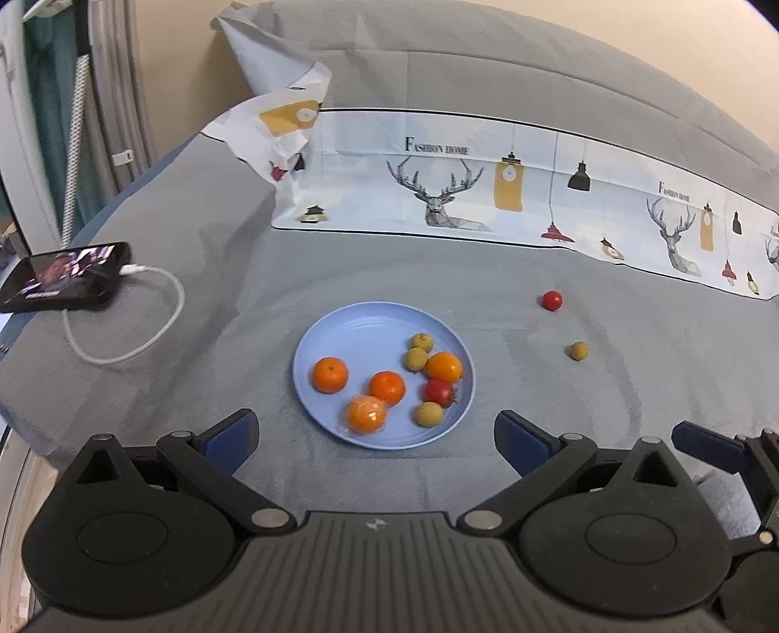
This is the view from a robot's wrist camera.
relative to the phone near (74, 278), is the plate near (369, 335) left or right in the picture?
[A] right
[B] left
A
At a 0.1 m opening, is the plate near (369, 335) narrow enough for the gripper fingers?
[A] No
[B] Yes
A
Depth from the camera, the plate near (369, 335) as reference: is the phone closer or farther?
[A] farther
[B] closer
B
